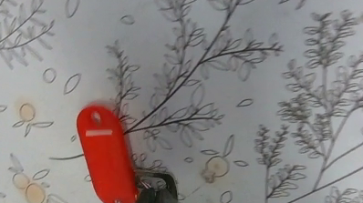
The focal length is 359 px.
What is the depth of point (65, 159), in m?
0.17
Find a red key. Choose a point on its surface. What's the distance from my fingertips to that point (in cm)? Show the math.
Where the fingertips would meet: at (156, 196), depth ≈ 14.9 cm
Red key: at (107, 157), depth ≈ 15.0 cm
Forward = object depth - fingertip depth = 15.0 - 14.9 = 0.1 cm
Right of the fingertips ≈ -2.1 cm
Down from the fingertips ≈ -1.6 cm
Distance = √(forward² + right² + down²) = √(0.1² + (-2.1)² + (-1.6)²) = 2.6 cm
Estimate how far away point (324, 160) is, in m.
0.13
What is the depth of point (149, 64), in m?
0.14
